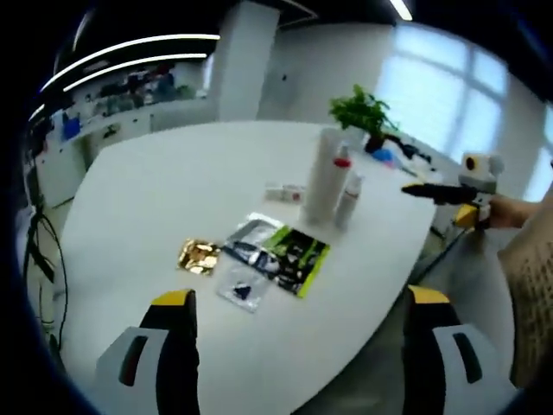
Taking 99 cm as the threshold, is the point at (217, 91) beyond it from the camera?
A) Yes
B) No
A) Yes
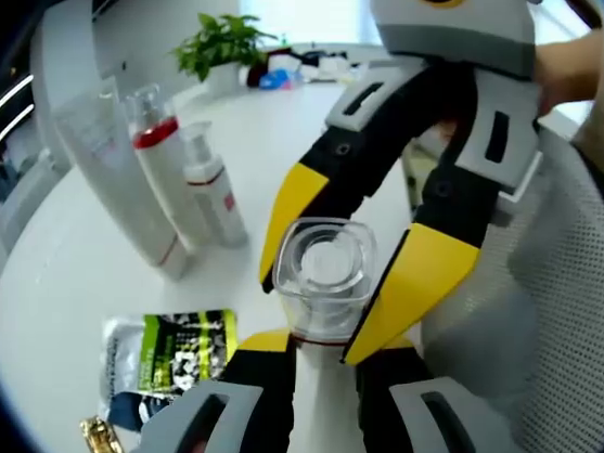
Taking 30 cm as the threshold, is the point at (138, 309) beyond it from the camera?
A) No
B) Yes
A) No
